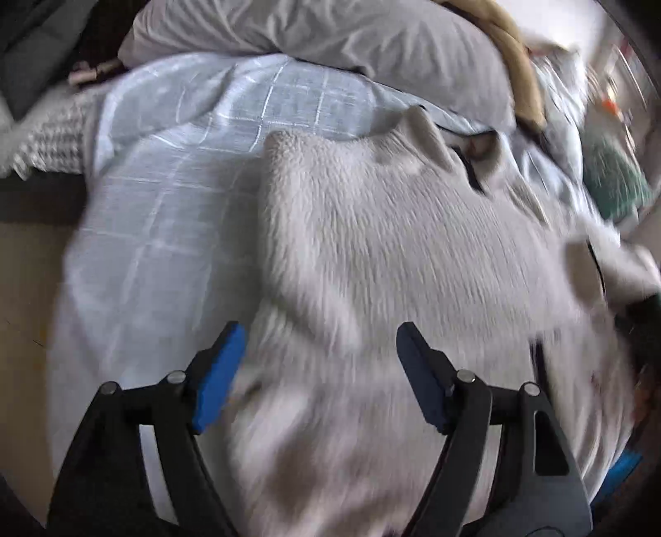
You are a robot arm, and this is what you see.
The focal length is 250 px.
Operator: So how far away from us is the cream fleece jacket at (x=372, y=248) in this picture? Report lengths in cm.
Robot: 18.3 cm
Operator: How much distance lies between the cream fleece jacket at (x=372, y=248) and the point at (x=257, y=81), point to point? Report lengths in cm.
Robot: 27.6 cm
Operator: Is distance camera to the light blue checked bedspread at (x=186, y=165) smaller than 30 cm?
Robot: yes
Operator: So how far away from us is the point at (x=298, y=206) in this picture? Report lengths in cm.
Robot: 17.7 cm
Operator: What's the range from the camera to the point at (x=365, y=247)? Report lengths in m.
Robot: 0.182 m
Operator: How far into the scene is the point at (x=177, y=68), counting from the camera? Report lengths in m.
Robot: 0.258 m
